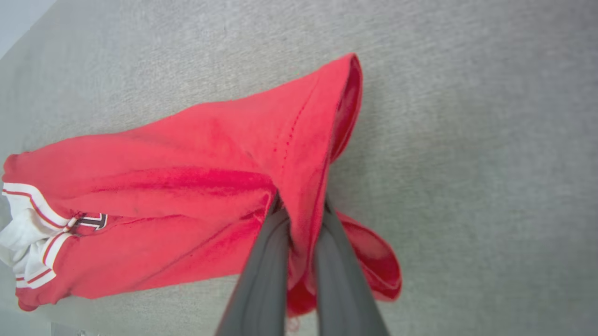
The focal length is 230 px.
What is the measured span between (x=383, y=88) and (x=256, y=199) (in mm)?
104

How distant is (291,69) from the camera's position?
152 mm

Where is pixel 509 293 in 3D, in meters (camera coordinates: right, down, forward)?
(0.110, 0.067, 0.112)

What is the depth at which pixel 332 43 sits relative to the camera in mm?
144

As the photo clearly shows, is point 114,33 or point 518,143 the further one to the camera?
point 114,33

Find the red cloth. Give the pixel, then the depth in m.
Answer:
[186,186], 0.172 m

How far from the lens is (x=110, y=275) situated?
0.209 metres

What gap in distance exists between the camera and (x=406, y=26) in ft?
0.430

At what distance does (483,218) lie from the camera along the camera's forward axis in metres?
0.116

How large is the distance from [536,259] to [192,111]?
0.228 meters

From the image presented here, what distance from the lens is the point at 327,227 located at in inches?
2.88

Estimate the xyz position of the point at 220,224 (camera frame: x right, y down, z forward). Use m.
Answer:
(-0.056, 0.043, 0.165)

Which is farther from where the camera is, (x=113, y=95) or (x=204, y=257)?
(x=113, y=95)

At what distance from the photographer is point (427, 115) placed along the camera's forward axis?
12.5 cm

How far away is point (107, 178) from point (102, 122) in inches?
2.39

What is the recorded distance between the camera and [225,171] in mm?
157

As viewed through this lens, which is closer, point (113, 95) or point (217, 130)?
point (217, 130)

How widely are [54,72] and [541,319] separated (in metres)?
0.508
